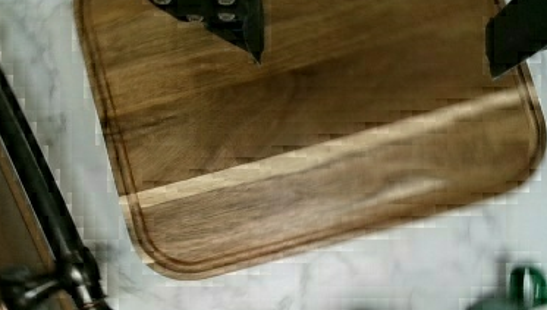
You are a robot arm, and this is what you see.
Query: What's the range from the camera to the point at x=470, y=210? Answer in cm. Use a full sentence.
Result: In this image, the depth of the point at x=470, y=210 is roughly 42.2 cm.
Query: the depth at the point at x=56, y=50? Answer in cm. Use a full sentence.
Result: The point at x=56, y=50 lies at roughly 42.9 cm from the camera.
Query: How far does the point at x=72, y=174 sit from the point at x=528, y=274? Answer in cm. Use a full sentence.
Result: In the real scene, the point at x=528, y=274 and the point at x=72, y=174 are separated by 42.9 cm, point to point.
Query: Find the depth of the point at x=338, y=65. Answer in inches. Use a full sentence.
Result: Along the camera's viewing axis, the point at x=338, y=65 is 16.6 in out.
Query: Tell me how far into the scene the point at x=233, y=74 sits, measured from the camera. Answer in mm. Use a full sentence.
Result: Seen from the camera, the point at x=233, y=74 lies at a depth of 420 mm.
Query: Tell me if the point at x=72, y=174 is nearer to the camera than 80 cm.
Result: yes
